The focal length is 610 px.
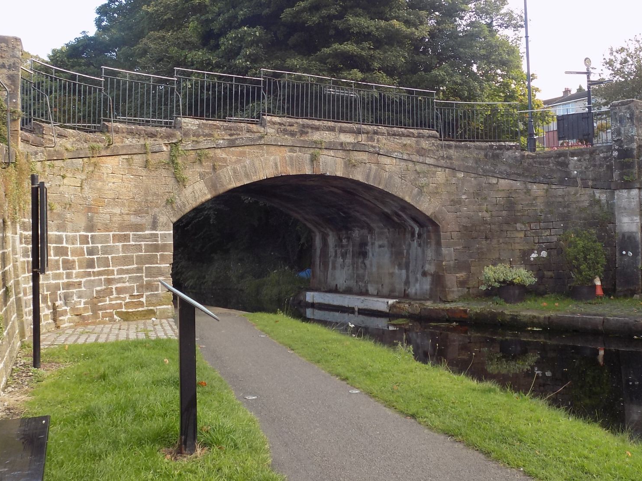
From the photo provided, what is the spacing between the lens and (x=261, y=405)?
18.1ft

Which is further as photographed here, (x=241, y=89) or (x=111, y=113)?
(x=241, y=89)

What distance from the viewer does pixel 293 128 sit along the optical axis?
12939 millimetres

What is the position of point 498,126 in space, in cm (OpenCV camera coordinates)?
(472, -303, 1609)

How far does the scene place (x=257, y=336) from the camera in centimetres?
1001

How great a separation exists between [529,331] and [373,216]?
5.87 metres

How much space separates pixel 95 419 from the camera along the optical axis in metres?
4.60

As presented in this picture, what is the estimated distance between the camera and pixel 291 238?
24.3 m

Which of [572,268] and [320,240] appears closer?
[572,268]

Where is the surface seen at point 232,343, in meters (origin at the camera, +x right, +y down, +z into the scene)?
(-1.31, 1.54, 9.27)

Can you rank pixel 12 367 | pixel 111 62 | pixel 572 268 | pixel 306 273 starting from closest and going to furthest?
pixel 12 367, pixel 572 268, pixel 306 273, pixel 111 62

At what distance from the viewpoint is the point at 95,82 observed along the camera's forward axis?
2492 cm

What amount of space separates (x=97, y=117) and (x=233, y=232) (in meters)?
14.8

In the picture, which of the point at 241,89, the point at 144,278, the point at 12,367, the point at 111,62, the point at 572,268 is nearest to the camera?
the point at 12,367

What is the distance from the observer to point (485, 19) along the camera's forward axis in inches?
846

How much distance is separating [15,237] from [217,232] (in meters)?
19.6

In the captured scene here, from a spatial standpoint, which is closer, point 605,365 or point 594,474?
point 594,474

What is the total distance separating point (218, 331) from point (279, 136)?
4173 millimetres

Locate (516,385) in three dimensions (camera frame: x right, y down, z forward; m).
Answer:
(2.33, 1.73, 7.20)

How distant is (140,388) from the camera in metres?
5.34

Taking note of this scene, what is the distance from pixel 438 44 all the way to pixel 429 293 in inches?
365

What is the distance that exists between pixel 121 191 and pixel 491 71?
47.2 feet

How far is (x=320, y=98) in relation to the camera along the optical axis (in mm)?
15120
